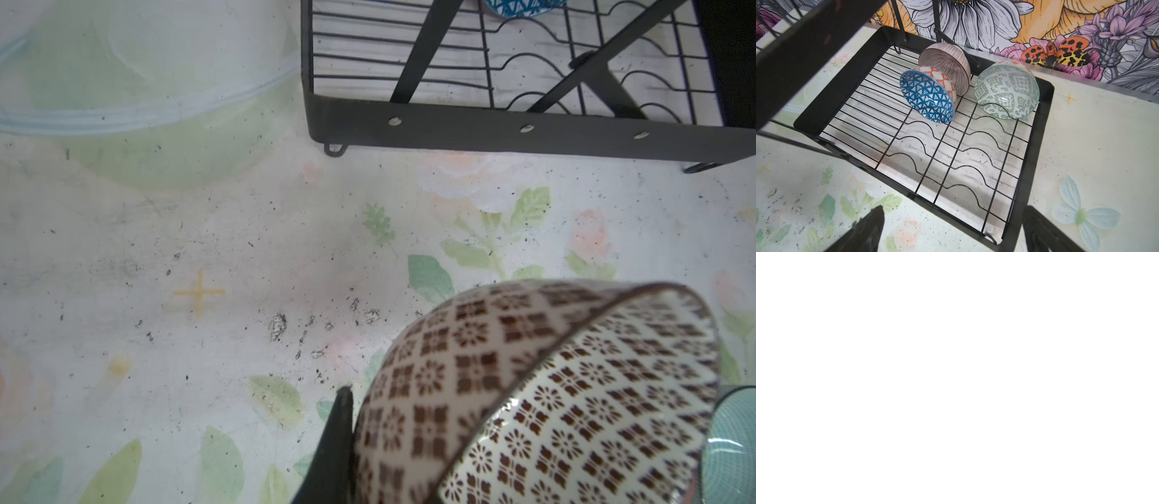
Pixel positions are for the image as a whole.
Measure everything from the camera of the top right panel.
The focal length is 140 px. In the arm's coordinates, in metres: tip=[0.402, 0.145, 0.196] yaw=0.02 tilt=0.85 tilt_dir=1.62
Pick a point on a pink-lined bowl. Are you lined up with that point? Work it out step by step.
Pink-lined bowl: at (947, 63)
Spot straight below the gripper: (956, 201)
Offset right in the picture ≈ -0.014 m
Offset up in the picture ≈ 0.266 m
Picture right, in the arm's axes = (cos(yaw), sin(yaw)) = (cos(0.02), sin(0.02)) = (1.000, 0.020)
Picture up, in the arm's axes = (-sin(yaw), cos(yaw)) = (-0.020, 1.000)
Move = offset right × picture right + offset up × picture up = -0.014 × (1.000, 0.020) + 0.266 × (-0.020, 1.000) = (-0.019, 0.266) m
New position = tip + move = (0.402, 0.145) + (-0.019, 0.266) = (0.383, 0.411) m
Length of the move = √((-0.019)² + 0.266²) = 0.267 m
Lined up (within 0.02 m)? 0.267 ≥ 0.02, so no
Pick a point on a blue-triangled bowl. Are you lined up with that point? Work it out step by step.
Blue-triangled bowl: at (926, 96)
Spot straight below the gripper: (956, 201)
Offset right in the picture ≈ -0.062 m
Offset up in the picture ≈ 0.200 m
Picture right, in the arm's axes = (cos(yaw), sin(yaw)) = (cos(0.02), sin(0.02)) = (1.000, 0.020)
Picture up, in the arm's axes = (-sin(yaw), cos(yaw)) = (-0.020, 1.000)
Move = offset right × picture right + offset up × picture up = -0.062 × (1.000, 0.020) + 0.200 × (-0.020, 1.000) = (-0.066, 0.199) m
New position = tip + move = (0.402, 0.145) + (-0.066, 0.199) = (0.336, 0.344) m
Length of the move = √((-0.066)² + 0.199²) = 0.210 m
Lined up (within 0.02 m)? 0.210 ≥ 0.02, so no
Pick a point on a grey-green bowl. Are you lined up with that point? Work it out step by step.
Grey-green bowl: at (1007, 91)
Spot straight below the gripper: (956, 201)
Offset right in the picture ≈ 0.115 m
Offset up in the picture ≈ 0.205 m
Picture right, in the arm's axes = (cos(yaw), sin(yaw)) = (cos(0.02), sin(0.02)) = (1.000, 0.020)
Picture up, in the arm's axes = (-sin(yaw), cos(yaw)) = (-0.020, 1.000)
Move = offset right × picture right + offset up × picture up = 0.115 × (1.000, 0.020) + 0.205 × (-0.020, 1.000) = (0.111, 0.207) m
New position = tip + move = (0.402, 0.145) + (0.111, 0.207) = (0.513, 0.352) m
Length of the move = √(0.111² + 0.207²) = 0.235 m
Lined up (within 0.02 m)? 0.235 ≥ 0.02, so no
